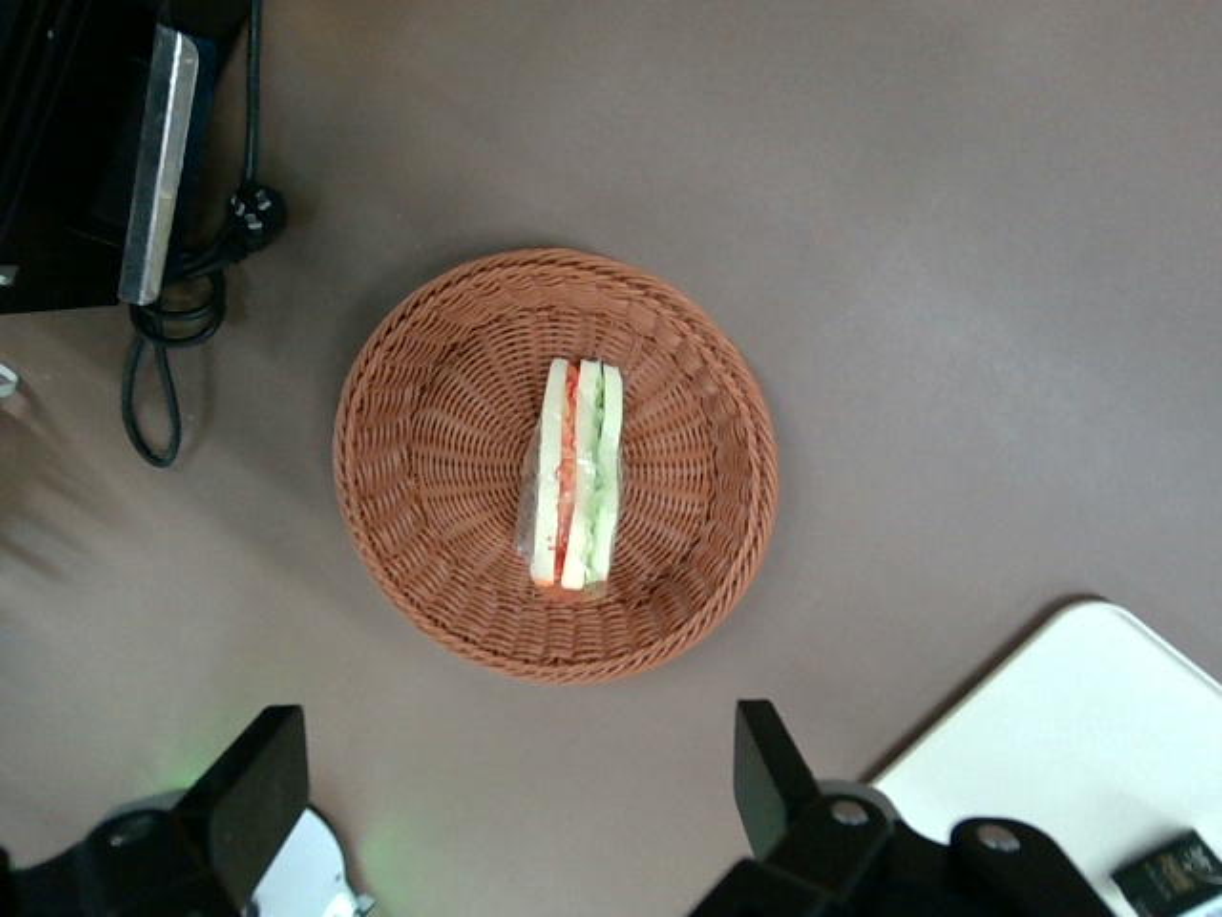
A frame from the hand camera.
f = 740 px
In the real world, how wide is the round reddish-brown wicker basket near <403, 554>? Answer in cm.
29.4
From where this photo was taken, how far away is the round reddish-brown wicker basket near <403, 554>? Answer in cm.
53.3
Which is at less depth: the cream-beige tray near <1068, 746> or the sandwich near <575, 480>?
sandwich
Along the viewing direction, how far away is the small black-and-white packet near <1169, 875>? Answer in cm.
55.1
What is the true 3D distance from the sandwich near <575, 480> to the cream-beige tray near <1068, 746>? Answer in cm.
43.0
